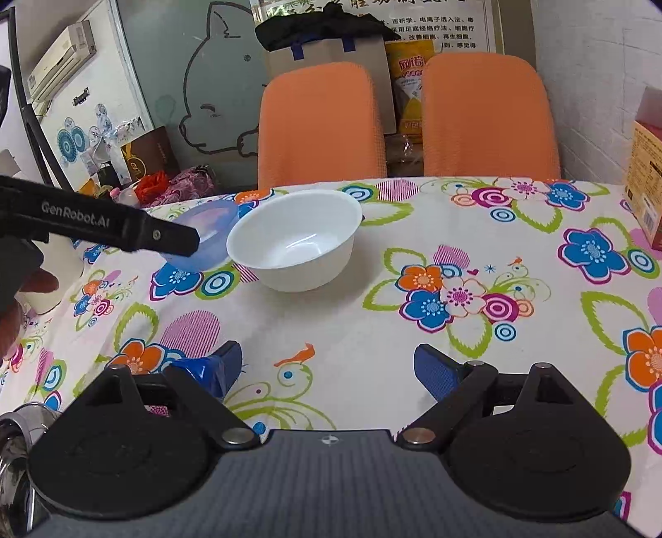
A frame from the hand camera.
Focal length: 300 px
1. From the camera, how far is the spot at pixel column 267, row 318?
A. 12.1 cm
B. 17.1 cm
C. 24.1 cm
C. 24.1 cm
2. How far does the spot at pixel column 156, row 44 lie from the point of view of this shot?
A. 55.1 cm
B. 28.2 cm
C. 107.8 cm
C. 107.8 cm
3. Distance, the spot at pixel column 118, row 122 to the spot at pixel column 89, row 181?
A. 28.6 cm
B. 43.5 cm
B. 43.5 cm
